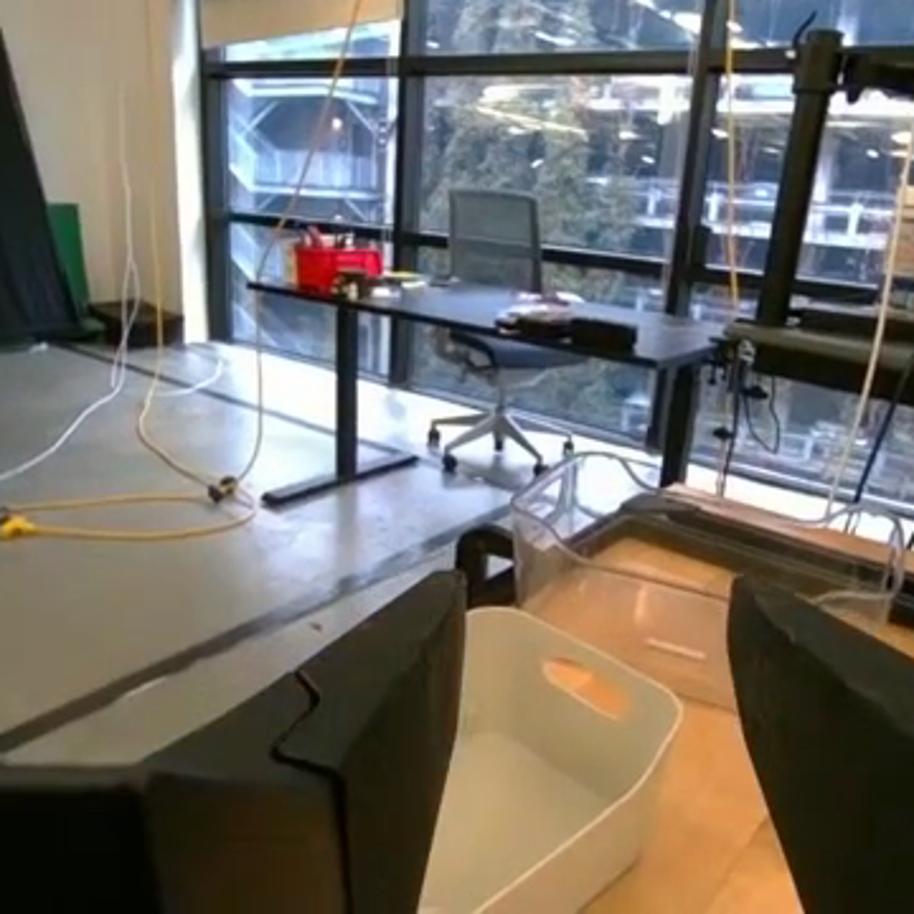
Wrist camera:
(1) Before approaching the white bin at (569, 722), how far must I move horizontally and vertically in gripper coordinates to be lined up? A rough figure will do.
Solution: right by 2 cm / down by 23 cm
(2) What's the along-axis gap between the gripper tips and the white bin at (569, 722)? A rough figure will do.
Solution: 28 cm
